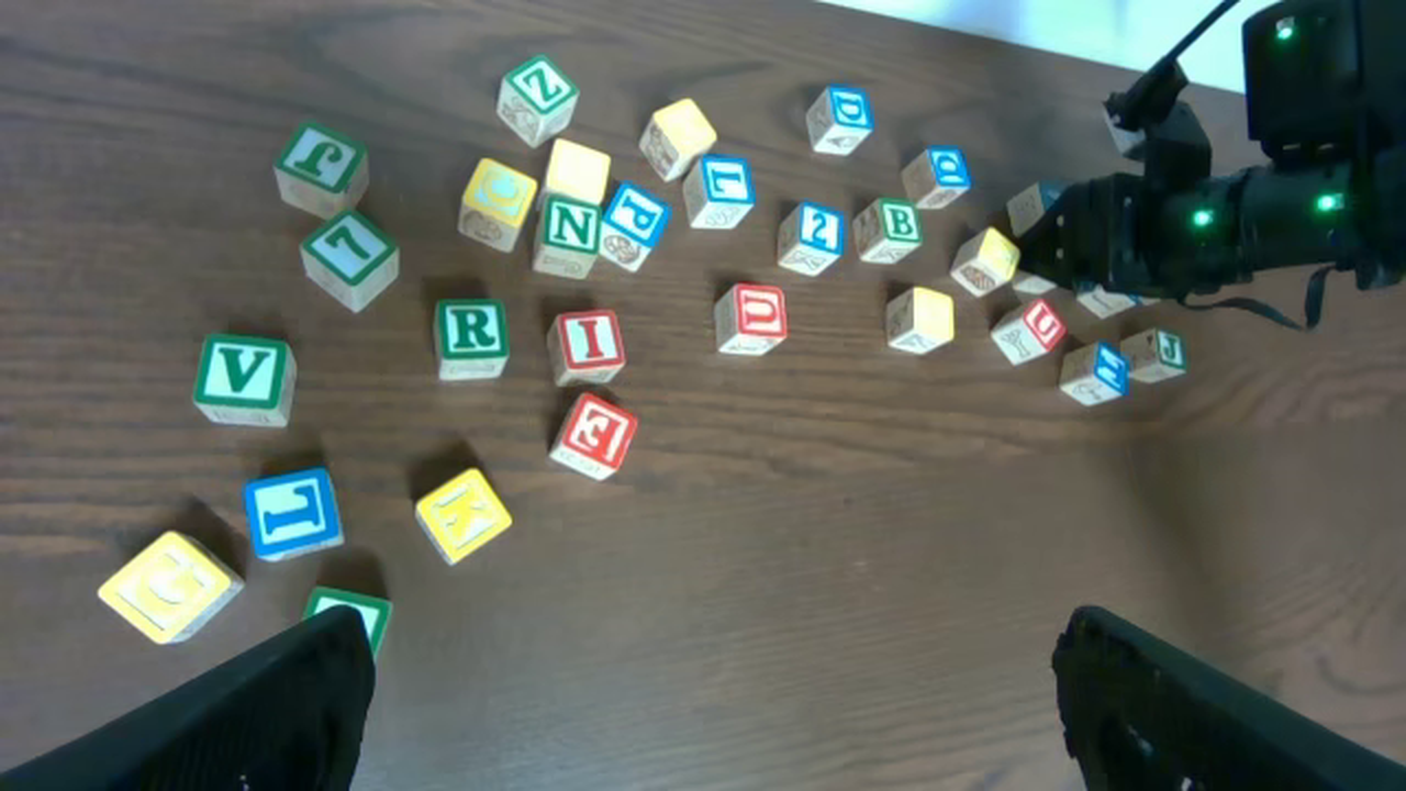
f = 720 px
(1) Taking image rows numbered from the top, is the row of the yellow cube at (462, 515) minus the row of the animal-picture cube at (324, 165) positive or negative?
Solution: positive
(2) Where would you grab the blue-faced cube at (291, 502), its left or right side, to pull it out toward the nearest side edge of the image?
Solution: left
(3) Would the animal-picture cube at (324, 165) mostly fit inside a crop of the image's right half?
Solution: no
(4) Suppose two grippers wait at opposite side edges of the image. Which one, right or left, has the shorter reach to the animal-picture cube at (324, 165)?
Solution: left
